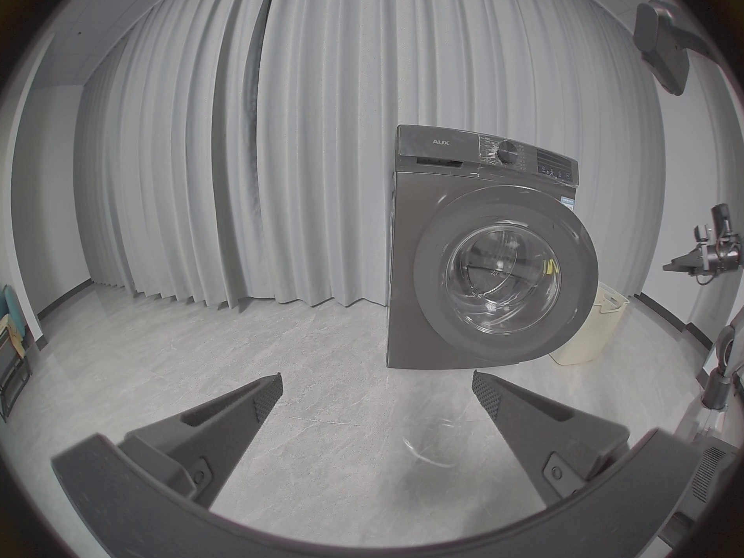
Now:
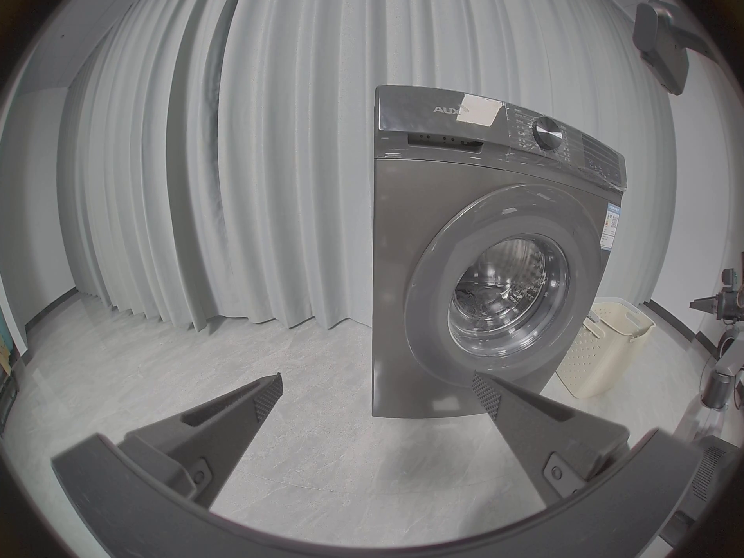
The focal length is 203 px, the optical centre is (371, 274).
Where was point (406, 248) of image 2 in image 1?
[414, 228]
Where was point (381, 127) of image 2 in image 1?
[400, 153]
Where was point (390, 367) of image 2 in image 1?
[403, 317]
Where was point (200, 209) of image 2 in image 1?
[239, 202]
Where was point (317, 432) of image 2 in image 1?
[342, 381]
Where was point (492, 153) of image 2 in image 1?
[468, 168]
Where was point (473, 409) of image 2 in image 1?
[468, 362]
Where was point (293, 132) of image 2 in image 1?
[321, 142]
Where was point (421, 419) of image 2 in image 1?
[426, 371]
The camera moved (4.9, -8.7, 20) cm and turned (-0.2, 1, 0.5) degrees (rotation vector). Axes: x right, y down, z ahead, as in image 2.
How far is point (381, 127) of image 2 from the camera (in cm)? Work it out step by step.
Same point in image 1: (400, 153)
Lens distortion: too large to triangulate
Estimated depth ≈ 26.4 cm
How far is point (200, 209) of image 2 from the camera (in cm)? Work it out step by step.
Same point in image 1: (239, 202)
Lens distortion: too large to triangulate
Estimated depth ≈ 75.4 cm
